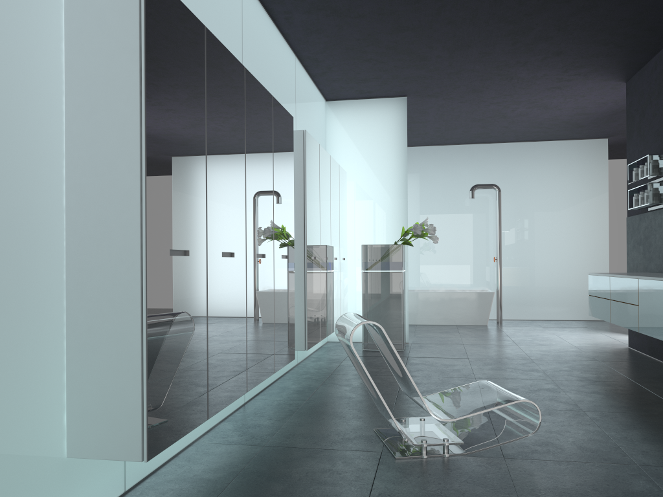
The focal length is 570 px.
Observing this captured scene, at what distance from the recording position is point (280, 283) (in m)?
4.74

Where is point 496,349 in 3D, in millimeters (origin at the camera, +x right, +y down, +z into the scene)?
(2341, 1248, 8125)

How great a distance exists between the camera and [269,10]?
227 inches

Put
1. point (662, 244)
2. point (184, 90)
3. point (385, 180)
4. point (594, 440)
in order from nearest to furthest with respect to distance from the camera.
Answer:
point (184, 90), point (594, 440), point (662, 244), point (385, 180)

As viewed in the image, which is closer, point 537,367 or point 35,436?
point 35,436

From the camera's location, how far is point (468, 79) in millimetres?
8003

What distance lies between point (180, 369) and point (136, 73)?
4.66 feet

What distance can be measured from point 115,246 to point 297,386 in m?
3.53

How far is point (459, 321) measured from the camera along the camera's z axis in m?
11.2

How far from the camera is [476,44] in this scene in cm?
672

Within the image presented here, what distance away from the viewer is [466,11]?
5.85 metres

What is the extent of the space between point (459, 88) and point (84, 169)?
691 cm

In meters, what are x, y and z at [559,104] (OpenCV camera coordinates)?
(3.71, -2.54, 9.32)

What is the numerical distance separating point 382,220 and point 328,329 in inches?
101

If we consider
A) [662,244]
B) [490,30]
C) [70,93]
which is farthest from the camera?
[662,244]

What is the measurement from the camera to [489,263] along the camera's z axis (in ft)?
40.2

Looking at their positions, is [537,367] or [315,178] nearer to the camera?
[315,178]

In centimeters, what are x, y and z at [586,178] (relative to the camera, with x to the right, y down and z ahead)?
(531, -171, 1193)

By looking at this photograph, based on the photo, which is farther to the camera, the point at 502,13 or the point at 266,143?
the point at 502,13

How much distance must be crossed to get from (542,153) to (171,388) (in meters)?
11.1

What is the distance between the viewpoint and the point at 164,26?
272cm

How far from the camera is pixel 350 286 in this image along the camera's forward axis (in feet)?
29.3

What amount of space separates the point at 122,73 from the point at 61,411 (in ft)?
5.05
